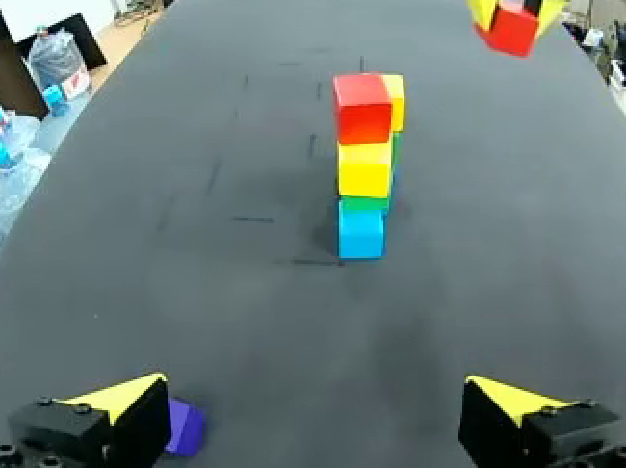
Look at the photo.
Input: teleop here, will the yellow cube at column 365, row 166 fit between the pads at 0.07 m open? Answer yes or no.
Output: Yes
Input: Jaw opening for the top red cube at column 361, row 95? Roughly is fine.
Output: 0.03 m
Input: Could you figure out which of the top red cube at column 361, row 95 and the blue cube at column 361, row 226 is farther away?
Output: The blue cube
